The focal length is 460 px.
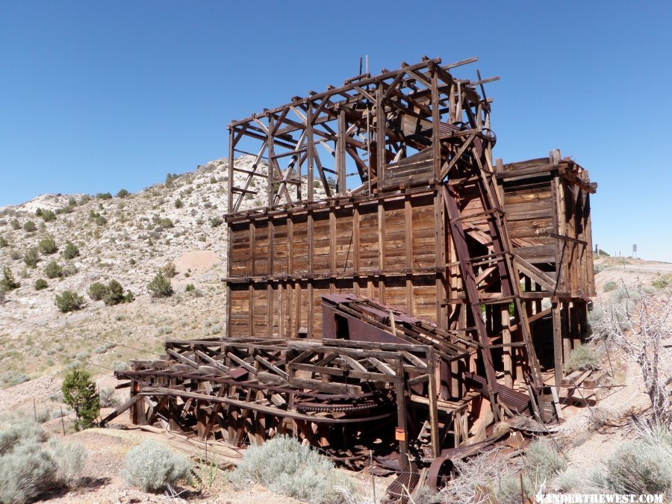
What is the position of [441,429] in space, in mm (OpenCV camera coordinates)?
(2688, 4520, 11758)

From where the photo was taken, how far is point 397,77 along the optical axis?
1493 centimetres

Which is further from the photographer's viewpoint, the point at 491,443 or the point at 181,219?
the point at 181,219

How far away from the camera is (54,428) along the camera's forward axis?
15.8 metres

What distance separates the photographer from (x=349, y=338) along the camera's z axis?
1319 centimetres

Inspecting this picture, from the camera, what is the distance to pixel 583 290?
1631cm

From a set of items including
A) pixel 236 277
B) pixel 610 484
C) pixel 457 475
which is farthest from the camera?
pixel 236 277

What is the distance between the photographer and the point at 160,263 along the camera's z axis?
4972cm

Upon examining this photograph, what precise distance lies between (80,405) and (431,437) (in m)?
12.4

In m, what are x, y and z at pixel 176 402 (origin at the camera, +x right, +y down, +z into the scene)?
(-5.34, 5.05, 15.48)

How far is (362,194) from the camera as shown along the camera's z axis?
613 inches

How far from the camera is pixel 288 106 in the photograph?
58.1ft

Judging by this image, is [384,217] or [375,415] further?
[384,217]

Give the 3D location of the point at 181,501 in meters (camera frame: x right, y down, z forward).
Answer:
(-2.31, 3.72, 6.90)

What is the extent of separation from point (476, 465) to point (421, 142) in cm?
1308

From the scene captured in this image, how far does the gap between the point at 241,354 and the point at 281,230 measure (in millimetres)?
5355

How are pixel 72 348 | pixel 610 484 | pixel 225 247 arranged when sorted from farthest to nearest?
pixel 225 247, pixel 72 348, pixel 610 484

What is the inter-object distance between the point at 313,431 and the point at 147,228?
2043 inches

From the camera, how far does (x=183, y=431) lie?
575 inches

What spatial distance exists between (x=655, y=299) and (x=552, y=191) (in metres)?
6.02

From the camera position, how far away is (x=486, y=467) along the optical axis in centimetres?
895

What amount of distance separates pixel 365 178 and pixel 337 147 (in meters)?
3.69

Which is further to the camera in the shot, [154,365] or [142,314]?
[142,314]
